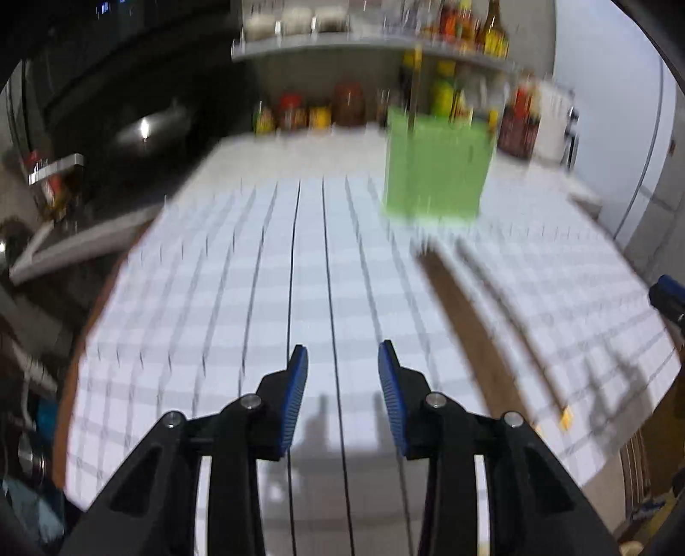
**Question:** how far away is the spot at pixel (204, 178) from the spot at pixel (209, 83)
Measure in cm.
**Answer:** roughly 36.7 cm

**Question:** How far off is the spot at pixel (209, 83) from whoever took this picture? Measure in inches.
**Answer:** roughly 20.9 in

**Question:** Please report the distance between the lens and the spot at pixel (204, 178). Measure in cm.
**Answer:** roughly 51.1 cm

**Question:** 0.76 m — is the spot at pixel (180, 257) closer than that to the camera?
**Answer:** yep

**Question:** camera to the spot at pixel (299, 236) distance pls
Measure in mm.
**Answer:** roughly 327 mm

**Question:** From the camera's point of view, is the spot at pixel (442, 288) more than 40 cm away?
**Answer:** nope

